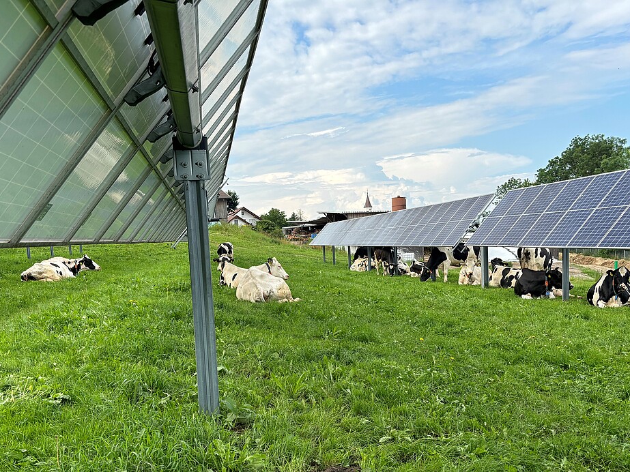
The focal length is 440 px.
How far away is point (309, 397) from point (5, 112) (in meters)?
3.31

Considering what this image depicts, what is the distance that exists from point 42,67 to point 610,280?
34.7ft

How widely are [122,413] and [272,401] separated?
1289mm

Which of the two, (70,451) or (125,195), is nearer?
(70,451)

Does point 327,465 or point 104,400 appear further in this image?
point 104,400

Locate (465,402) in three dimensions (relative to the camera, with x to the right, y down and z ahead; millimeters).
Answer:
(1401, 1549, 4148)

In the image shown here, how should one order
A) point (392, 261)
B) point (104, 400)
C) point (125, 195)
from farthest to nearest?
point (392, 261) > point (125, 195) > point (104, 400)

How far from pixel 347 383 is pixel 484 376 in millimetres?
1555

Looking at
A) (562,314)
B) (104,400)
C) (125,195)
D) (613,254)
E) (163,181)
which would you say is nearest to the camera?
(104,400)

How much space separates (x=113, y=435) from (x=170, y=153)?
11.1 ft

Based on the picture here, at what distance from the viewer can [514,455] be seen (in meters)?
3.23

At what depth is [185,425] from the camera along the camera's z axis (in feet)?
10.7

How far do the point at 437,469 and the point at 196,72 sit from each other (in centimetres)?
302

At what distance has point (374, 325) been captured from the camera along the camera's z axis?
721 centimetres

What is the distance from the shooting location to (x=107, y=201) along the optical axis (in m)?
4.76

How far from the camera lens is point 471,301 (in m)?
9.75

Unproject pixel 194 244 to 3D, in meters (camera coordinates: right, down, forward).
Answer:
(-0.95, 0.07, 3.40)

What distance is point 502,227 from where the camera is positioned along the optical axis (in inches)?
515

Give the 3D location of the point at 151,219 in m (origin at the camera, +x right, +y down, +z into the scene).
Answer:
(-3.19, -0.31, 8.44)

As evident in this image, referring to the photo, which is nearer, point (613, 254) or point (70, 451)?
point (70, 451)

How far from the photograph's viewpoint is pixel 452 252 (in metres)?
18.0

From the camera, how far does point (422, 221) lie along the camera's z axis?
19.1m

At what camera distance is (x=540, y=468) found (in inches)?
123
